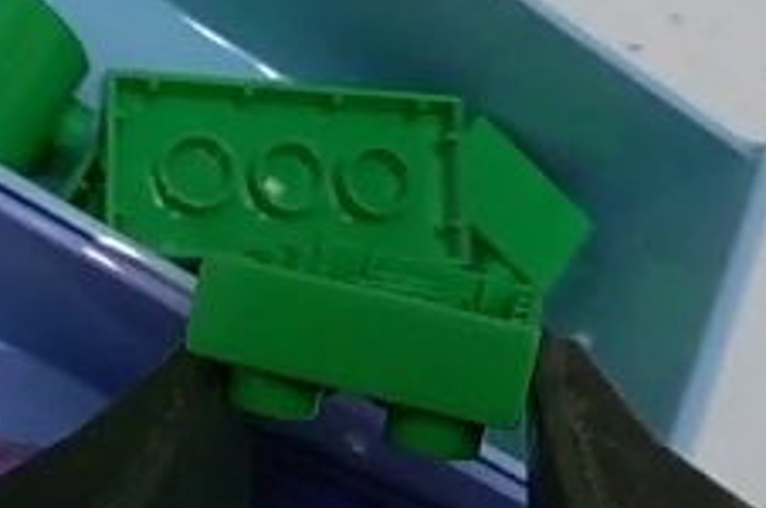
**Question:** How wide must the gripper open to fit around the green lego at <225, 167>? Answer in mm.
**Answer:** 28 mm

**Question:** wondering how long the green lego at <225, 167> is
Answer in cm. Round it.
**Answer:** 6 cm

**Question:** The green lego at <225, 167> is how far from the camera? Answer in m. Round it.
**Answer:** 0.23 m

